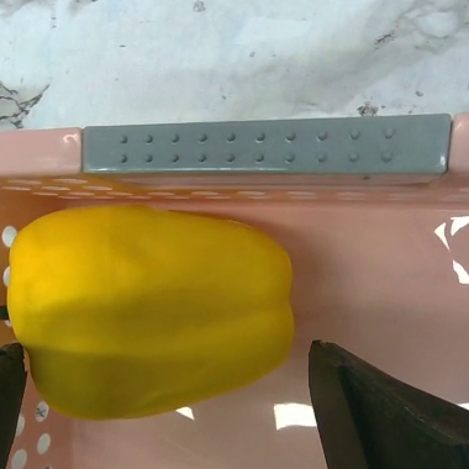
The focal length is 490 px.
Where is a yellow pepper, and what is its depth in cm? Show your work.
Pixel: (149, 311)
Edges: (11, 317), (290, 304)
Size in the image = √((290 − 11)² + (317 − 304)²) = 279 px
Physical size ≈ 8.7 cm
Distance = focal length × physical size / size in the image = 490 × 8.7 / 279 = 15.3 cm
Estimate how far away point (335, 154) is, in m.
0.097
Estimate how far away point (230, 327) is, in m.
0.147
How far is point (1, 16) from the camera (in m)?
0.208
